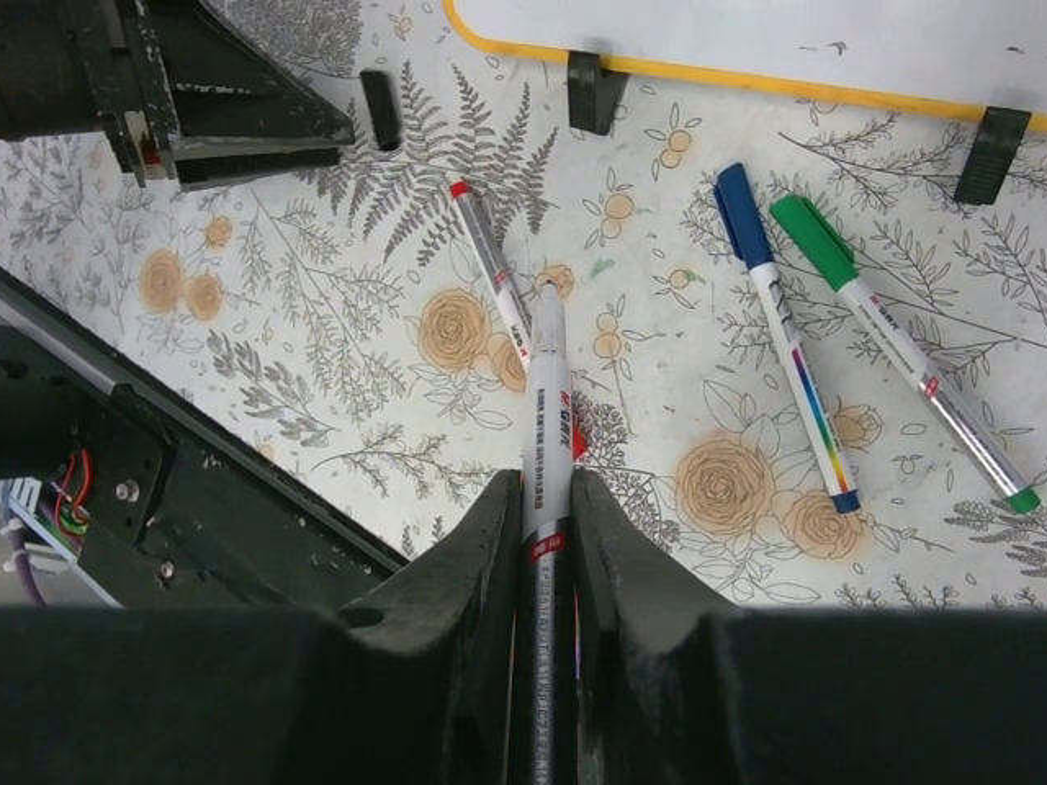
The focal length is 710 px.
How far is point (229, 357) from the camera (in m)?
0.407
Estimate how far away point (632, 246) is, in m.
0.307
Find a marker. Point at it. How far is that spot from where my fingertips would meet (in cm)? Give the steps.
Where the fingertips would meet: pixel (547, 487), depth ≈ 14.9 cm
Marker: pixel (797, 216), depth ≈ 26.9 cm
Forward = object depth − fingertip depth = 26.9 − 14.9 = 12.0 cm
Right of the fingertips ≈ 9.5 cm
Down from the fingertips ≈ -8.9 cm
Total distance = √(forward² + right² + down²) = √(12.0² + 9.5² + (-8.9)²) = 17.7 cm
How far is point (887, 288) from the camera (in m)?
0.265
